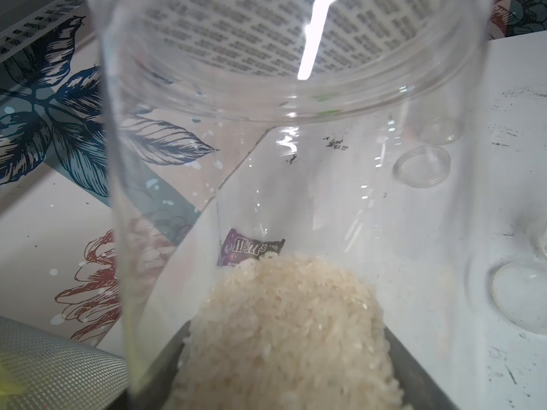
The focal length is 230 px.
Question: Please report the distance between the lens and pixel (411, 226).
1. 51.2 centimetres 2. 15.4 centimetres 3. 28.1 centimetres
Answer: 3

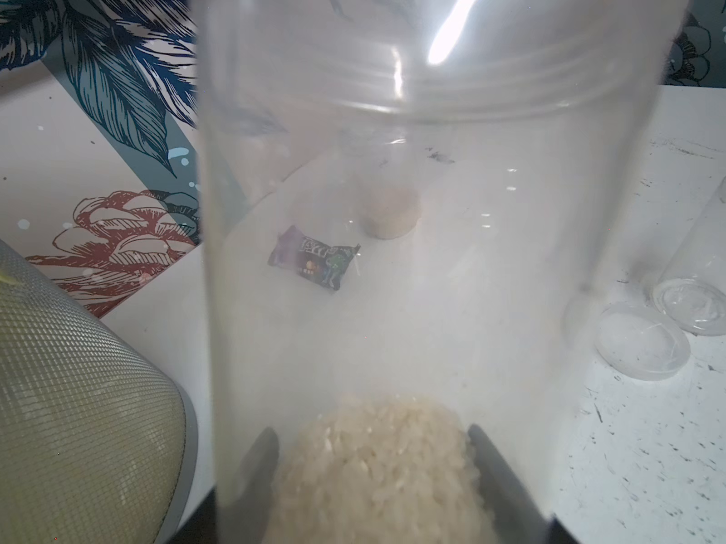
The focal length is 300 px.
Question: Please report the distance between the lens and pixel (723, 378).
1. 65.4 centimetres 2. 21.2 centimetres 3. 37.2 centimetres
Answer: 2

